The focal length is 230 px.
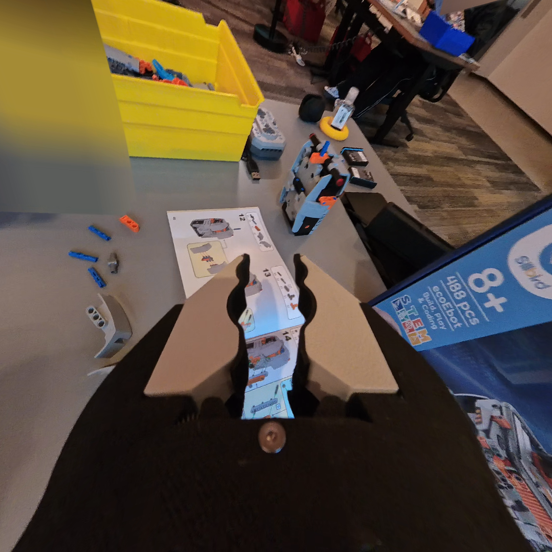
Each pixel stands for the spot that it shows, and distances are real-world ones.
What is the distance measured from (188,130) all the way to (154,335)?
31.6 cm

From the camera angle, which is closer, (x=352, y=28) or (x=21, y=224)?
(x=21, y=224)

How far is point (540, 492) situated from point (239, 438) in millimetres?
234

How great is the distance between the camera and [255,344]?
244mm

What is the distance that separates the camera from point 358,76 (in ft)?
6.94

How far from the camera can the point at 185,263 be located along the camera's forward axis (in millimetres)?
261

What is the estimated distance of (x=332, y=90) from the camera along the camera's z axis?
218.2 cm

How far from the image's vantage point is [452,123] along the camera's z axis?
323.0 cm

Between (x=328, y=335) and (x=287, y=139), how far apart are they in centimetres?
47.4

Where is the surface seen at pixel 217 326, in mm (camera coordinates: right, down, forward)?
(-21, 18, 84)

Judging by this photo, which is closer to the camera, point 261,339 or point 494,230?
point 494,230

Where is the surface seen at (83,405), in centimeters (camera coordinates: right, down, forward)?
(-15.4, 10.3, 18.5)

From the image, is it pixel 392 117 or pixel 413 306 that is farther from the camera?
pixel 392 117

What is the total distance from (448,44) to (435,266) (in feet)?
7.03

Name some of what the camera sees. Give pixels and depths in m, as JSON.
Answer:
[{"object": "open instruction booklet", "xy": [227, 239], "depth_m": 0.299}, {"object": "model", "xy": [313, 185], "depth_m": 0.270}]

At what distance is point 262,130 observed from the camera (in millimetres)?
379

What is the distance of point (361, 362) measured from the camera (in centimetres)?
7.1

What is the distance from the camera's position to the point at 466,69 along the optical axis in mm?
1691
